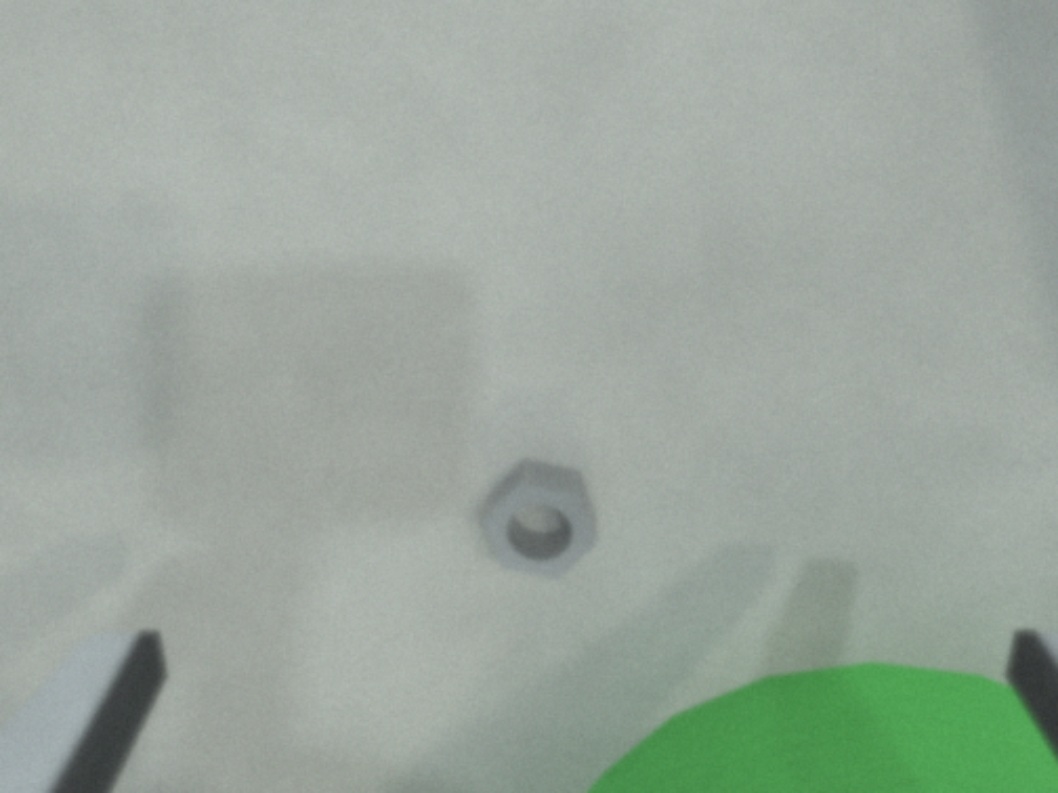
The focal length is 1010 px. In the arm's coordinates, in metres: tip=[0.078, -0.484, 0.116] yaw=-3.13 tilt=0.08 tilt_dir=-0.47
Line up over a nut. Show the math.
Nut: pixel (534, 544)
Going straight down, the gripper lands at: (594, 446)
Error right in the image: about -0.007 m
Error up in the image: about -0.013 m
Image right, in the arm's axes = (cos(yaw), sin(yaw)) = (cos(-3.13), sin(-3.13)) = (-1.000, -0.012)
Image up, in the arm's axes = (-sin(yaw), cos(yaw)) = (0.012, -1.000)
Move = error right * image right + error up * image up = -0.007 * (-1.000, -0.012) + (-0.013) * (0.012, -1.000) = (0.007, 0.013) m
Goal = tip + move = (0.078, -0.484) + (0.007, 0.013) = (0.085, -0.471) m
Distance to move = sqrt(0.007^2 + 0.013^2) = 0.015 m
Lined up already (within 0.02 m)? 0.015 < 0.02, so yes
